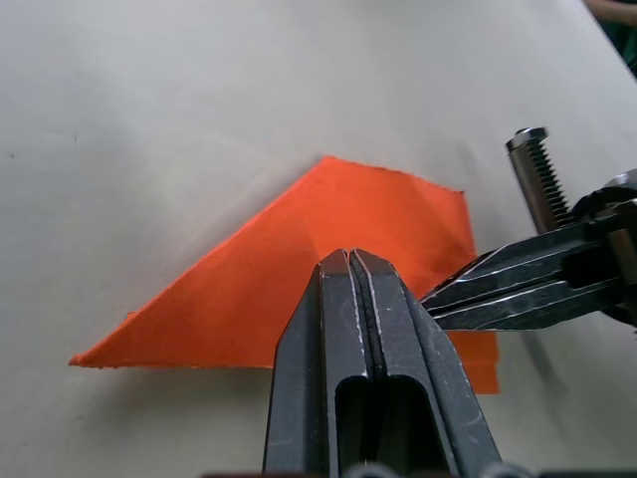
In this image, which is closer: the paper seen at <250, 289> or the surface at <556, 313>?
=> the paper seen at <250, 289>
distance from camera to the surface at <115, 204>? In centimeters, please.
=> approx. 10.3 cm
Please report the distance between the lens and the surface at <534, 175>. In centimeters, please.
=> approx. 16.6 cm
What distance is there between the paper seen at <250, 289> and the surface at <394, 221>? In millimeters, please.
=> approx. 63 mm
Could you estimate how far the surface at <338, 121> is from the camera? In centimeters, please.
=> approx. 16.0 cm
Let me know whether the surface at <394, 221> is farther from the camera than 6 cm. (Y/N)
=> Y
